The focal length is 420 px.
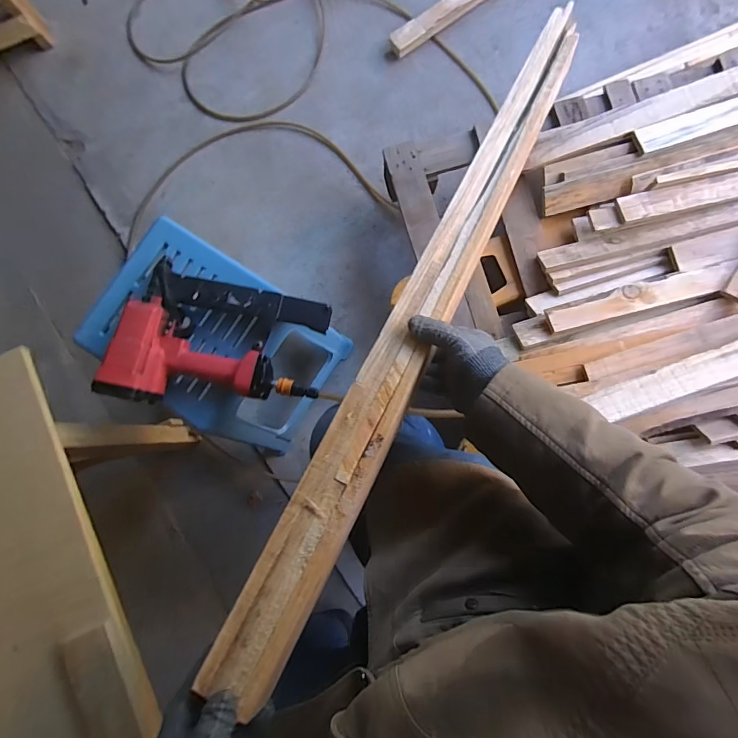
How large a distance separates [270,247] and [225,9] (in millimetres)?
789

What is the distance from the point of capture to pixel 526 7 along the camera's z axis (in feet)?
4.003

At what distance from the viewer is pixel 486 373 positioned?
435mm

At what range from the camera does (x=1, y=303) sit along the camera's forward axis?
1300 mm

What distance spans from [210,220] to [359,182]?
17.44 inches

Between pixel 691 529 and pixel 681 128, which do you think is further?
pixel 681 128

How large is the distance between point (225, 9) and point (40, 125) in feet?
2.316

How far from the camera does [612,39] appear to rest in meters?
1.203

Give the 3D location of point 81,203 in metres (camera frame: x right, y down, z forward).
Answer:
(-0.895, -0.516, 1.311)

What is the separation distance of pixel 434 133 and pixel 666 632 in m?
1.295

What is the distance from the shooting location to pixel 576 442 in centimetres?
38.2

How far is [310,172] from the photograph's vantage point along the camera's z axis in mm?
1232

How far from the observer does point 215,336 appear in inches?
28.38

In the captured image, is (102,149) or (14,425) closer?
(14,425)

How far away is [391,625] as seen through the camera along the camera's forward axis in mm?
436

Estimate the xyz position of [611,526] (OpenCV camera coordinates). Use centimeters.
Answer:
(20.8, 13.5, 35.5)

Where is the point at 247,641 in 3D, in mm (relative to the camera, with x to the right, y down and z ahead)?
(-109, 244, 371)

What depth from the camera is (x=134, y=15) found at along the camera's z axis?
1.352 m

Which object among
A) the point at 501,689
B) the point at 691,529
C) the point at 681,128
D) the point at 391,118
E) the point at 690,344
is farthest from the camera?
the point at 391,118

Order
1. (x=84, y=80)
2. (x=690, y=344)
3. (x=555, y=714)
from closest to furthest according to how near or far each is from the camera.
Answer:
(x=555, y=714), (x=690, y=344), (x=84, y=80)

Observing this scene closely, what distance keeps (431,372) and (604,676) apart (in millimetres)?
362

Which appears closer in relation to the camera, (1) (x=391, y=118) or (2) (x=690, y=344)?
(2) (x=690, y=344)

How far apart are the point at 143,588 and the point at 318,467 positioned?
39.76 inches
